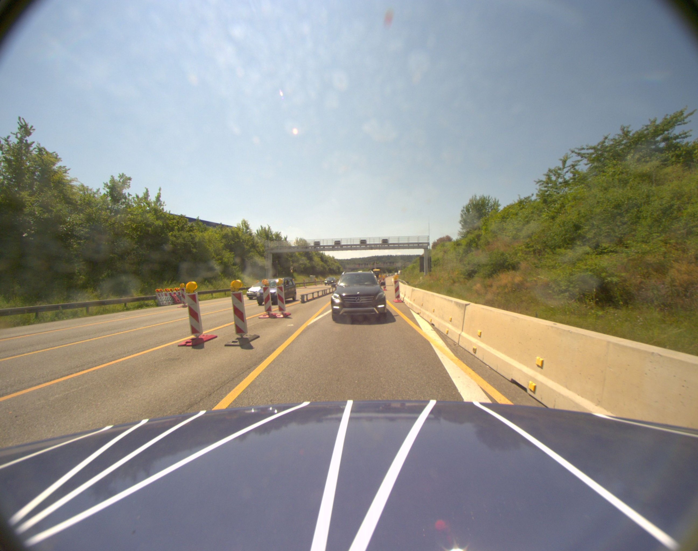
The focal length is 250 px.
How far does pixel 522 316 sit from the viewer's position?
29.5 ft

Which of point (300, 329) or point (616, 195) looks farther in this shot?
point (616, 195)

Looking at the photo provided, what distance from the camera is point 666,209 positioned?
8264 mm

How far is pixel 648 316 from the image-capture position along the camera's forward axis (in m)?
6.14

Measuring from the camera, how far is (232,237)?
4168 centimetres

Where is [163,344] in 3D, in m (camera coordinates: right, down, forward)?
(-5.09, 1.80, 6.69)

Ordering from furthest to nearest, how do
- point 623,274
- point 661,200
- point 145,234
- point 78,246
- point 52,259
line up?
point 145,234
point 78,246
point 52,259
point 661,200
point 623,274

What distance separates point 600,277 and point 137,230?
127 feet

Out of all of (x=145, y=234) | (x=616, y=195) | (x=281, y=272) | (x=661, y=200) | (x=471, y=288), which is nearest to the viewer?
(x=661, y=200)

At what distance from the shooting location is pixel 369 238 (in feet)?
129

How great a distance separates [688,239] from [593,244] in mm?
2078

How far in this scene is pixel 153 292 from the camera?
67.6 ft

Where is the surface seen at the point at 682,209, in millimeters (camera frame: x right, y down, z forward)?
(10723, -2220, 7914)

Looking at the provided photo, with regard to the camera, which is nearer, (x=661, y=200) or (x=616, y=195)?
(x=661, y=200)

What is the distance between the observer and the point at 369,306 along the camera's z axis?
28.4 feet

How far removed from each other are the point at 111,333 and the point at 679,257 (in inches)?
708

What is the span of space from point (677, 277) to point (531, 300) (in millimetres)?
3975

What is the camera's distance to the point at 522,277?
12.0 m

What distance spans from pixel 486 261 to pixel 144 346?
16512mm

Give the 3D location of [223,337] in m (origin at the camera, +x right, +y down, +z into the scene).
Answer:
(-3.77, 1.76, 7.30)

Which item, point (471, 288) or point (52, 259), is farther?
point (52, 259)

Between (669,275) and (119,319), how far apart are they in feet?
68.1

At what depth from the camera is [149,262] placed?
24560 mm
